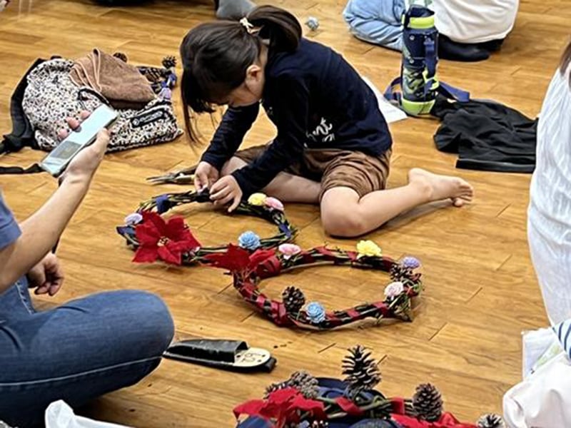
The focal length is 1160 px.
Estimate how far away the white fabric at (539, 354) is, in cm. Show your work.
Edges: (527, 330), (527, 377)
Physical span ≈ 6.4 cm
Apparent span = 377 - 330 = 47 px
Depth = focal length × physical span / apparent span = 1160 × 6.4 / 47 = 158.0 cm
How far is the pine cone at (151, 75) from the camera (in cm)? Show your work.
Edges: (137, 67), (164, 70)
Physical span ≈ 7.6 cm
Apparent span = √((164 - 137)² + (70 - 67)²) = 27 px
Depth = focal length × physical span / apparent span = 1160 × 7.6 / 27 = 326.5 cm
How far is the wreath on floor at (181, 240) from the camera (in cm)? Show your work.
Edges: (116, 228), (295, 229)
Physical span ≈ 36.4 cm
Apparent span = √((295 - 116)² + (229 - 228)²) = 179 px
Depth = focal length × physical span / apparent span = 1160 × 36.4 / 179 = 235.9 cm
